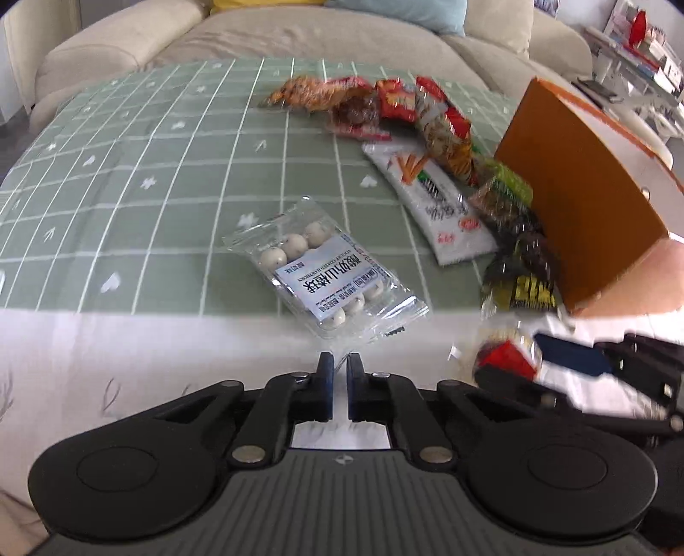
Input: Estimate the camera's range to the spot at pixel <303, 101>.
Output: Looking through the camera, the spot at pixel <303, 101> is about 29.1 centimeters away.
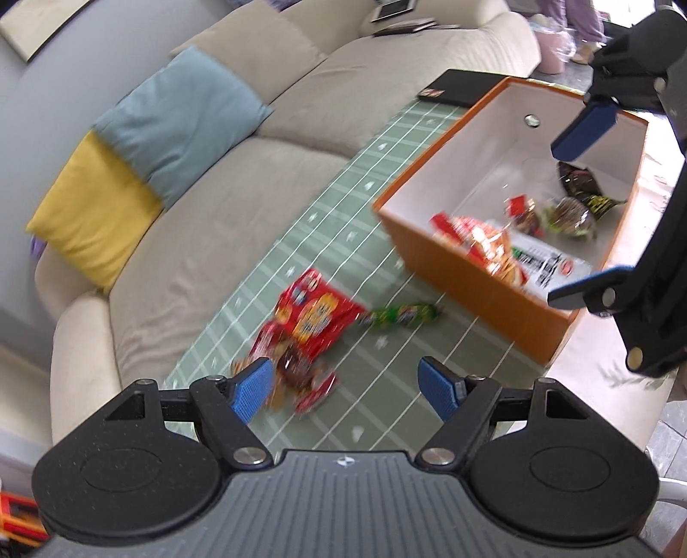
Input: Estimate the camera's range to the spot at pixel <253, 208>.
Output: Looking through the camera, the spot at pixel <253, 208> is about 62.0 centimeters away.
